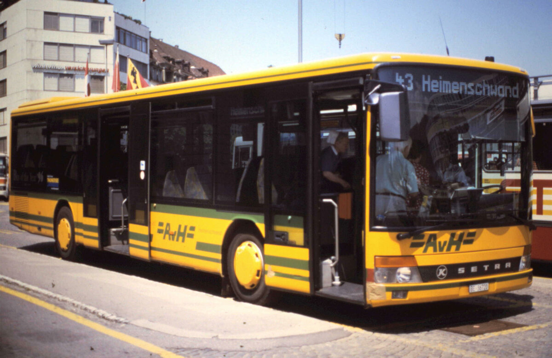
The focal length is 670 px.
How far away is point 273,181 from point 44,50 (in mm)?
62351

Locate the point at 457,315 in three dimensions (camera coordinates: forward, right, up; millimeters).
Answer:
(8219, 2228, -1671)

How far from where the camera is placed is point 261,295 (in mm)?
8711

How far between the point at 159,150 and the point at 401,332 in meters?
5.23

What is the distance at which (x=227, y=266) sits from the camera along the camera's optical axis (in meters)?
9.34

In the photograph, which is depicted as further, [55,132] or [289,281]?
[55,132]

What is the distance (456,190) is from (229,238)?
333cm

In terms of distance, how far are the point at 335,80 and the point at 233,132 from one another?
6.86ft

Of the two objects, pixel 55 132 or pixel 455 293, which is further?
pixel 55 132

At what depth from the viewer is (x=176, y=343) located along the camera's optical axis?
6762 mm

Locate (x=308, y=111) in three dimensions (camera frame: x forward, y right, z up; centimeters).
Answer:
(794, 39, 80)

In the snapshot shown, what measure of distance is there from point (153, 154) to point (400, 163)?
508 centimetres

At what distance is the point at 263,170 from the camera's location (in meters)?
8.59

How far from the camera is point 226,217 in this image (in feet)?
30.4

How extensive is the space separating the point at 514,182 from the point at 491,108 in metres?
0.93

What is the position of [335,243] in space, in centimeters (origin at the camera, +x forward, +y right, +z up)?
(801, 71, -77)

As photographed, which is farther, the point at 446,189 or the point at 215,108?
the point at 215,108

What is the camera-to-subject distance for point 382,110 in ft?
22.2

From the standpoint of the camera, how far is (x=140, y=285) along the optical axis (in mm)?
10062

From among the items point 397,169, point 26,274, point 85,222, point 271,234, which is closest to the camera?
point 397,169

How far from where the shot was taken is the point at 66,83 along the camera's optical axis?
217 ft

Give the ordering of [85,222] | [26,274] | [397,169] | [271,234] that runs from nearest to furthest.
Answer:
[397,169]
[271,234]
[26,274]
[85,222]

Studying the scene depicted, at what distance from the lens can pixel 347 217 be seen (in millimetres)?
8156
